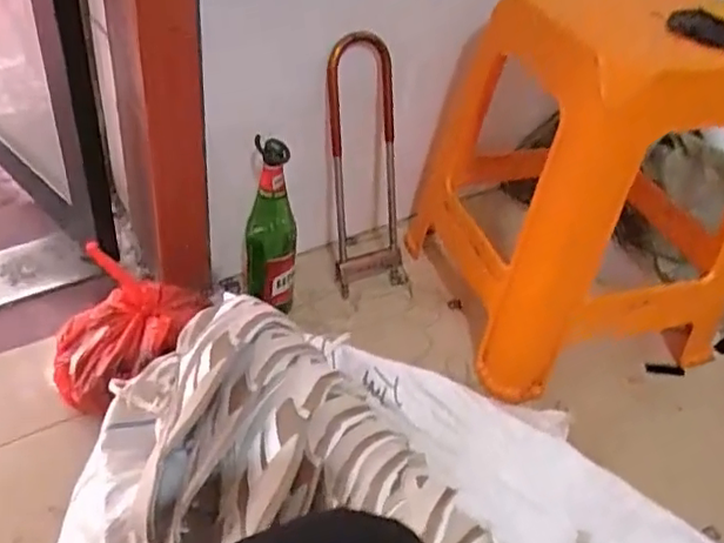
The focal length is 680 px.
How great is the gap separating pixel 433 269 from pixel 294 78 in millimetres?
392

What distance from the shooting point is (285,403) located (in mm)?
612

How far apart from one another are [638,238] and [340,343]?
2.097 feet

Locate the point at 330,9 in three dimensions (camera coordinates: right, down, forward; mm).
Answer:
(-45, -378, 964)

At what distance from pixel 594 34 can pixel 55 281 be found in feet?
2.589

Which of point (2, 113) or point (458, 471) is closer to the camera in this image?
point (458, 471)

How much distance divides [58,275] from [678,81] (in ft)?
2.749

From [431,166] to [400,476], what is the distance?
615mm

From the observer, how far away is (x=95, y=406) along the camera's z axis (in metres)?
0.819

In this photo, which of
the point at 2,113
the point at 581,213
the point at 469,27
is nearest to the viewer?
the point at 581,213

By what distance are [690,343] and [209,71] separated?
0.807m

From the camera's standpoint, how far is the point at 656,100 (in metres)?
0.730

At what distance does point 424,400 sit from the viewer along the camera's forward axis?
0.767 m

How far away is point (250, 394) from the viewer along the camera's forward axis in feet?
2.032

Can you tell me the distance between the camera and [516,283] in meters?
0.888

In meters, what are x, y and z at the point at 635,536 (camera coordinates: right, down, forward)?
(0.277, 0.269, 0.725)

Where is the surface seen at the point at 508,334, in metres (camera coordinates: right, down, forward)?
(0.195, 0.084, 0.933)

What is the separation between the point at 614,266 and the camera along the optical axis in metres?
1.226

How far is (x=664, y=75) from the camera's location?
0.711 m

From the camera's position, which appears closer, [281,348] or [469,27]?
[281,348]

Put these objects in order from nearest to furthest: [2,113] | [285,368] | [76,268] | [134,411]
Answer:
[285,368] → [134,411] → [76,268] → [2,113]

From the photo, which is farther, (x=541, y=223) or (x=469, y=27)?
(x=469, y=27)

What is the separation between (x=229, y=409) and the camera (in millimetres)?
610
